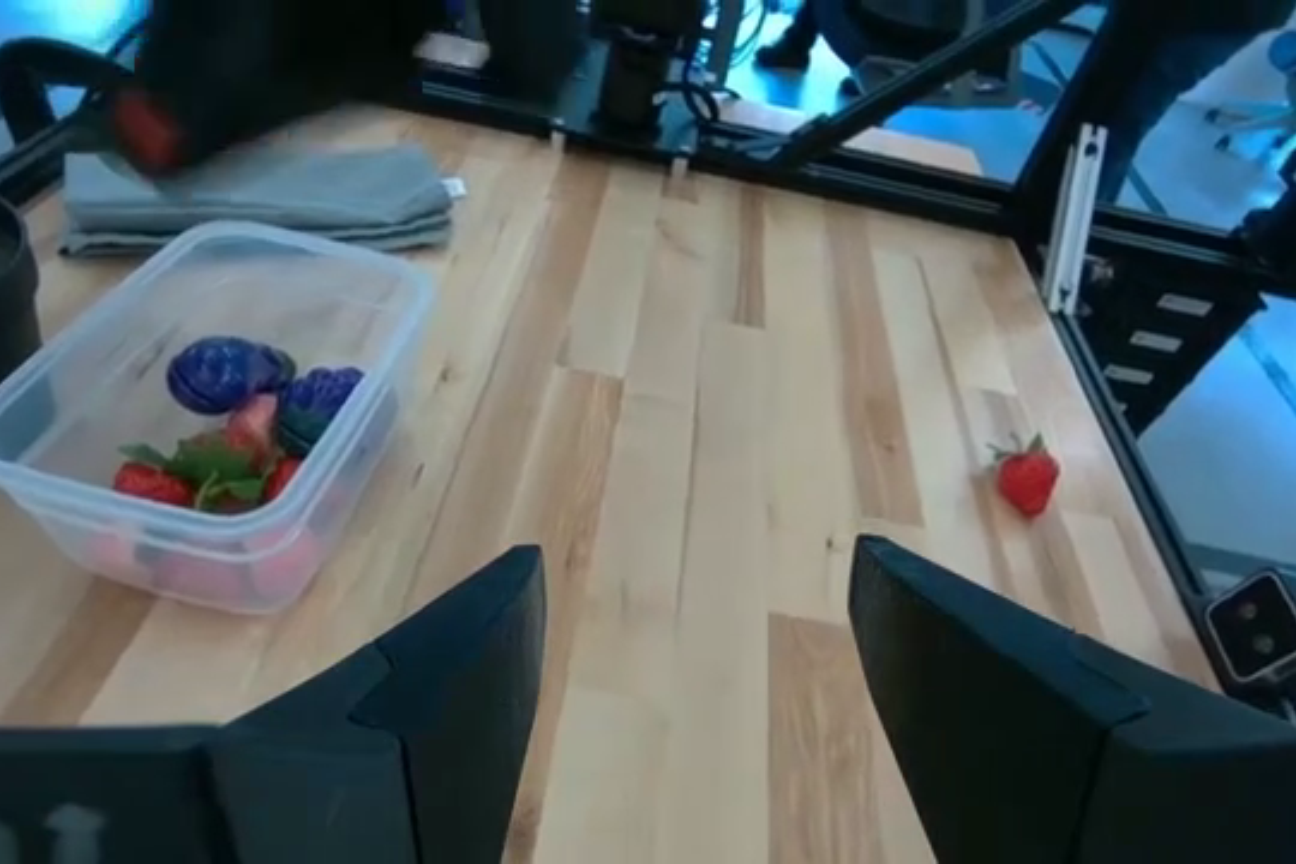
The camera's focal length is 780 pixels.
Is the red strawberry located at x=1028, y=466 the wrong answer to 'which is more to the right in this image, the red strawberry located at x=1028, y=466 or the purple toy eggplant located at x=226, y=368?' No.
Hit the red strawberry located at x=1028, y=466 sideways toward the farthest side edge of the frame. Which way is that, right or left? Left.
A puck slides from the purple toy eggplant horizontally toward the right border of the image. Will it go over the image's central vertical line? Yes.
